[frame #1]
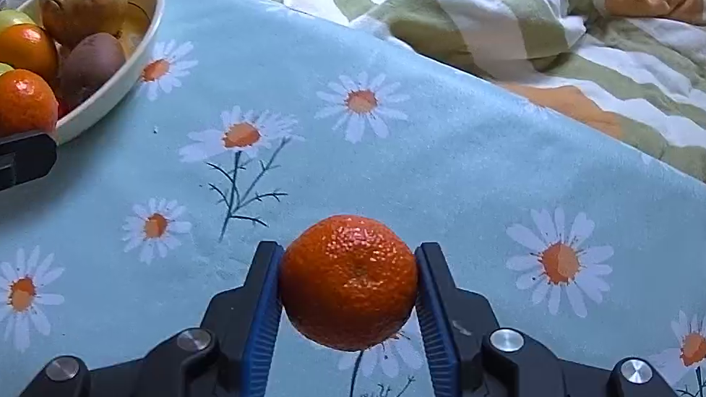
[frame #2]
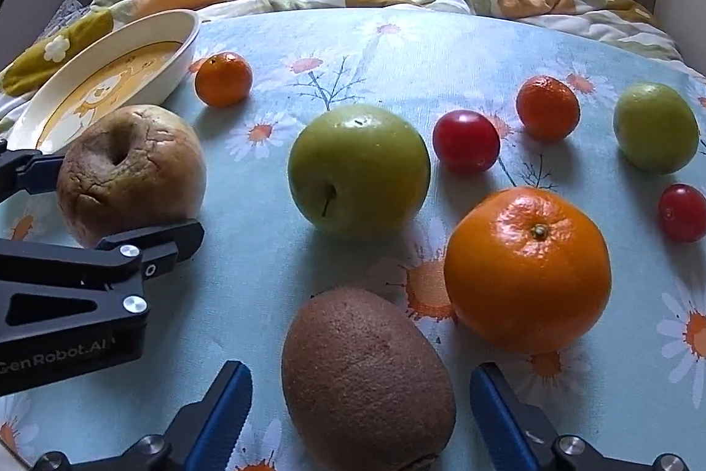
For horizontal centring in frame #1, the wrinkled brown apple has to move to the right.
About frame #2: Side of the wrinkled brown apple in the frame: left.
